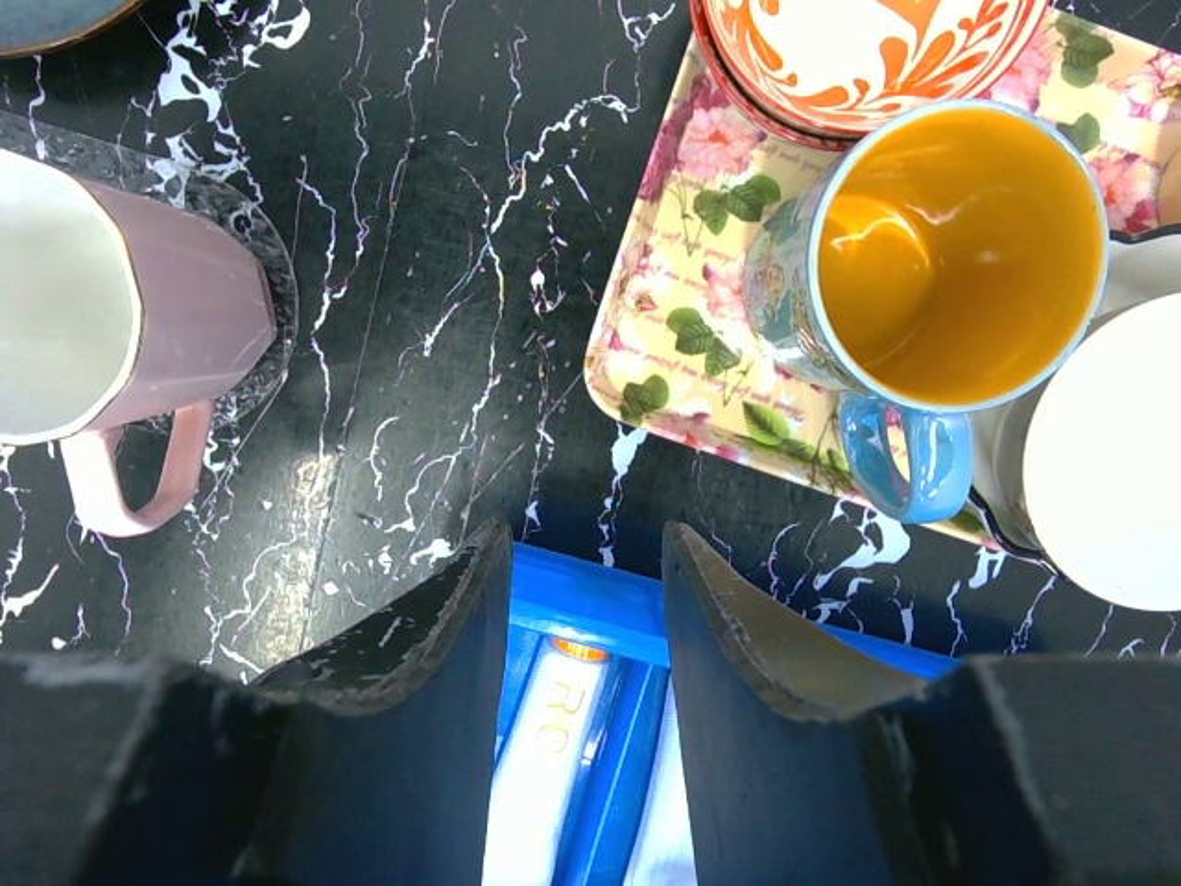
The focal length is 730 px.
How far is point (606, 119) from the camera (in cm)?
31.0
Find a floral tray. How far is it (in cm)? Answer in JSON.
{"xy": [678, 370], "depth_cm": 32.2}
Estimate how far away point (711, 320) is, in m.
0.318
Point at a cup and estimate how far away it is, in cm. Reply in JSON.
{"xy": [925, 285], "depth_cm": 30.1}
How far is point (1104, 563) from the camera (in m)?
0.261
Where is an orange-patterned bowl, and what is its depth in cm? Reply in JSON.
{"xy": [846, 65], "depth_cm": 27.6}
